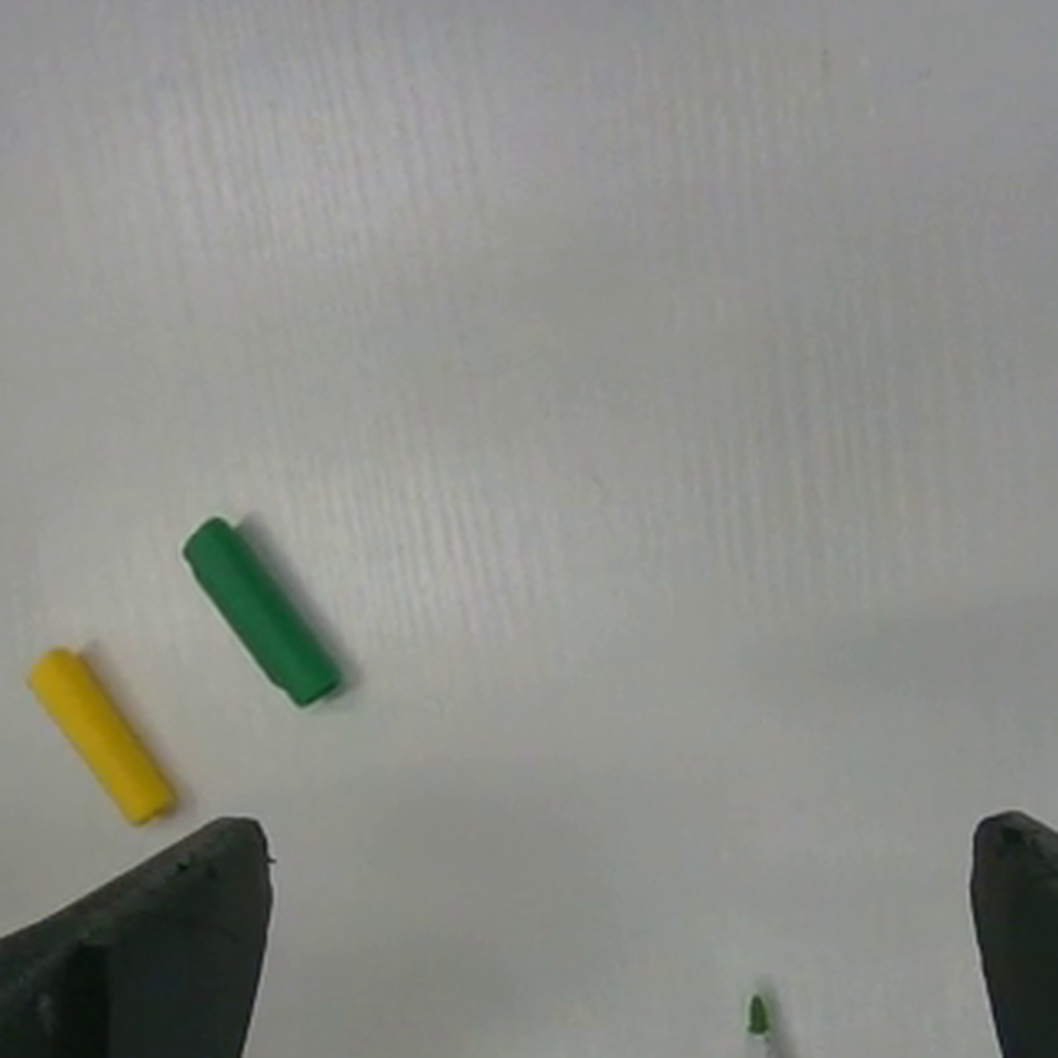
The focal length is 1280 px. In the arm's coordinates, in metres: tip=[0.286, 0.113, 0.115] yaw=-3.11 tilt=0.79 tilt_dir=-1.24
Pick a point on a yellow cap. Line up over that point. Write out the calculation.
Yellow cap: pixel (66, 688)
Going straight down, the gripper lands at: (772, 713)
Gap right in the image ≈ -0.153 m
Gap up in the image ≈ 0.002 m
Image right, in the arm's axes = (cos(yaw), sin(yaw)) = (cos(-3.11), sin(-3.11)) = (-1.000, -0.032)
Image up, in the arm's axes = (-sin(yaw), cos(yaw)) = (0.032, -1.000)
Move = gap right × image right + gap up × image up = -0.153 × (-1.000, -0.032) + 0.002 × (0.032, -1.000) = (0.153, 0.003) m
New position = tip + move = (0.286, 0.113) + (0.153, 0.003) = (0.439, 0.116) m
Distance to move = √(0.153² + 0.003²) = 0.153 m
Lined up before moving (within 0.02 m)? 0.153 ≥ 0.02, so no
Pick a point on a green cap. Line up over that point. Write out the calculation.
Green cap: pixel (232, 574)
Going straight down, the gripper lands at: (772, 713)
Gap right in the image ≈ -0.109 m
Gap up in the image ≈ 0.026 m
Image right, in the arm's axes = (cos(yaw), sin(yaw)) = (cos(-3.11), sin(-3.11)) = (-1.000, -0.032)
Image up, in the arm's axes = (-sin(yaw), cos(yaw)) = (0.032, -1.000)
Move = gap right × image right + gap up × image up = -0.109 × (-1.000, -0.032) + 0.026 × (0.032, -1.000) = (0.110, -0.023) m
New position = tip + move = (0.286, 0.113) + (0.110, -0.023) = (0.396, 0.090) m
Distance to move = √(0.110² + (-0.023)²) = 0.112 m
Lined up before moving (within 0.02 m)? 0.112 ≥ 0.02, so no
